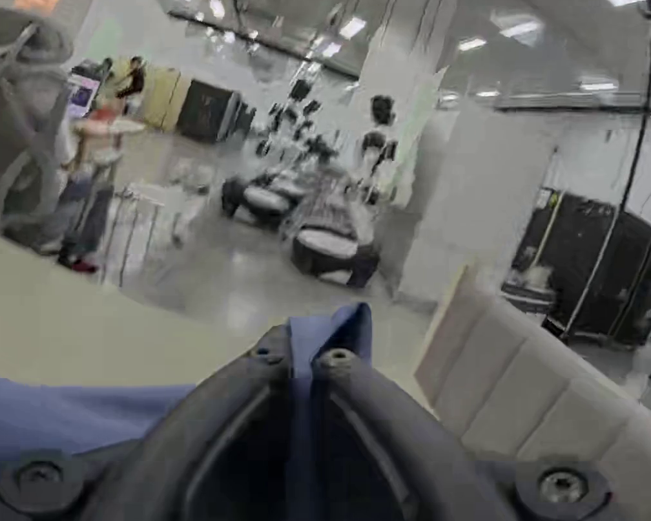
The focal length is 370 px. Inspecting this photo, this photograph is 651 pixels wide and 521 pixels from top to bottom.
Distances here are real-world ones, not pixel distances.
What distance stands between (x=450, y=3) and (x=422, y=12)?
55.1 centimetres

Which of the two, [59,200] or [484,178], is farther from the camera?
[484,178]

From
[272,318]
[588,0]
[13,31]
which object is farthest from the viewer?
[588,0]

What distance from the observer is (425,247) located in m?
3.05

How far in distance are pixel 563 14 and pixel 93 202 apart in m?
7.59

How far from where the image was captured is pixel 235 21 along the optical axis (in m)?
6.22

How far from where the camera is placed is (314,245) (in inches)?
112.01

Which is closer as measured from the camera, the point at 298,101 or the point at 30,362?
the point at 30,362

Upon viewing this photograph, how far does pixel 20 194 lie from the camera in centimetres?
94.7

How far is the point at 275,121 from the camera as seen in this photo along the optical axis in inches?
134.79

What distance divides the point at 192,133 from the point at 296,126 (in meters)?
3.85

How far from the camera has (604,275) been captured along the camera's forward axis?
3150 mm

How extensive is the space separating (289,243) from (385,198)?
40.01 inches

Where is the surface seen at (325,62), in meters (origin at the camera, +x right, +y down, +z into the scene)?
(0.018, -3.869, 6.505)

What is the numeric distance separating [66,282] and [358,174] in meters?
2.24

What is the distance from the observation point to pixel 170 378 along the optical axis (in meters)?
0.74

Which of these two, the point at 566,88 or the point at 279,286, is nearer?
the point at 279,286

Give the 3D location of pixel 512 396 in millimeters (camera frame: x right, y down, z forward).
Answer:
(400, 314, 720)

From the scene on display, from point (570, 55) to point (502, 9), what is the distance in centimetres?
195.3

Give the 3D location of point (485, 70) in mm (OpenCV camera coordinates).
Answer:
(3211, -3527, 6045)

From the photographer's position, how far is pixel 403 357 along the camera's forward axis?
7.416 ft

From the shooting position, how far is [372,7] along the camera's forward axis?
558.1 cm

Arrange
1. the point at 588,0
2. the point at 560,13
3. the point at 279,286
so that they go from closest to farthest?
the point at 279,286 → the point at 588,0 → the point at 560,13
